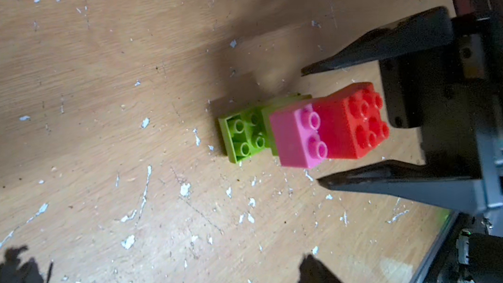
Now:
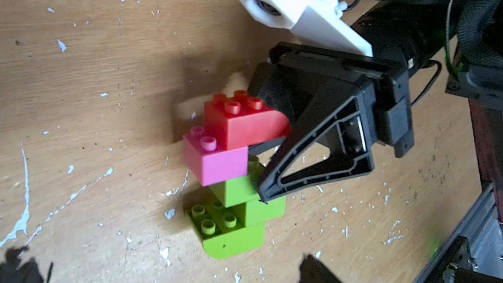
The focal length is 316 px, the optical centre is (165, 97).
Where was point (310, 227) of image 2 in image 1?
[302, 223]
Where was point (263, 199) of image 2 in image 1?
moved
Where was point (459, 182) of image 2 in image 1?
hidden
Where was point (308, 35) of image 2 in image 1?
moved
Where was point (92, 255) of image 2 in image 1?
out of view
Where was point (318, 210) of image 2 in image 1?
[310, 202]
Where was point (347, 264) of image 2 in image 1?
[350, 253]
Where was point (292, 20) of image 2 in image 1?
moved
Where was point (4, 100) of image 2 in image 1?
out of view
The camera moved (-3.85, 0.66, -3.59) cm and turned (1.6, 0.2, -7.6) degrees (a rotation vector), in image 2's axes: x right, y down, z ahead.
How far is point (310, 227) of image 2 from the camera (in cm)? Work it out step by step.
In image 1: (302, 223)
Lens distortion: small, but non-square pixels can throw off triangulation
Depth: about 31.4 cm
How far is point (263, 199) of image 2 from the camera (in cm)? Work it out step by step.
In image 1: it moved, so can't triangulate
Depth: about 20.8 cm
